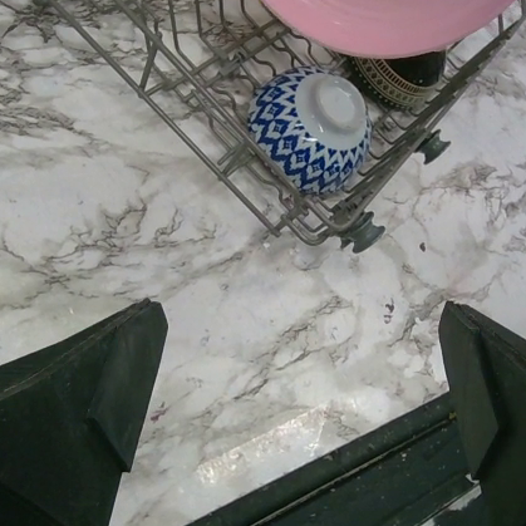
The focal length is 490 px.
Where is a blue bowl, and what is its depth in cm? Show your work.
Position in the image: (309, 118)
Endpoints: (273, 79), (355, 170)
Span in pixels = √((355 − 273)² + (170 − 79)²) = 122 px
Actual span ≈ 10.1 cm
Distance = focal length × actual span / span in pixels = 490 × 10.1 / 122 = 40.6 cm
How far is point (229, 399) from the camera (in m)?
0.365
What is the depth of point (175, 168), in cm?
39.0
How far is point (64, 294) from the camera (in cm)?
32.9
